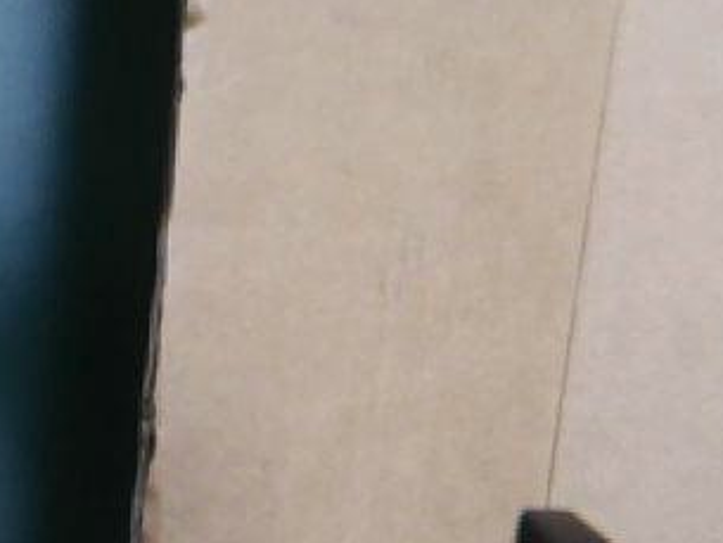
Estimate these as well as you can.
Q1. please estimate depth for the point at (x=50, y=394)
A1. 7.4 inches.

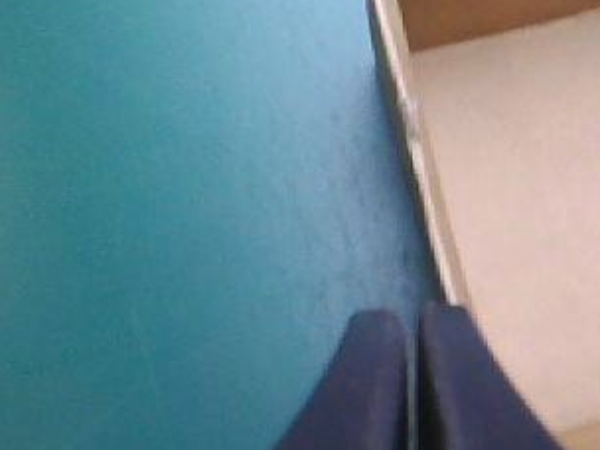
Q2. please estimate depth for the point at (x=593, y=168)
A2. 16.2 inches.

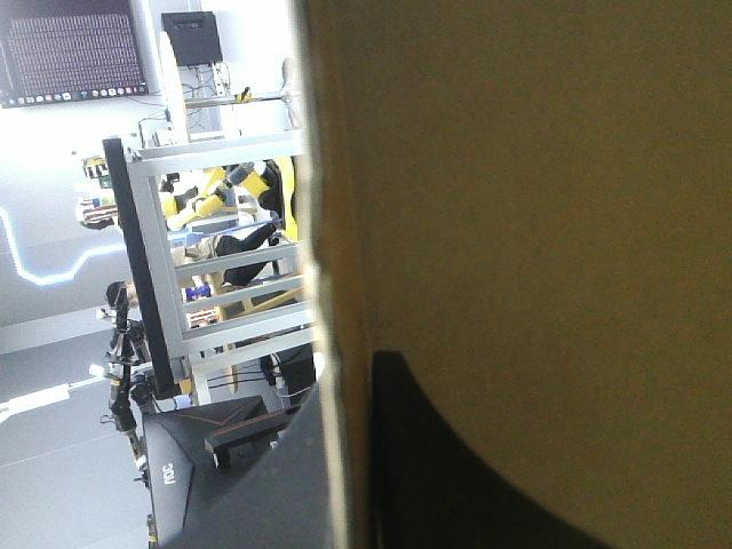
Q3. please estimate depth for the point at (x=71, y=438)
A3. 130.5 inches.

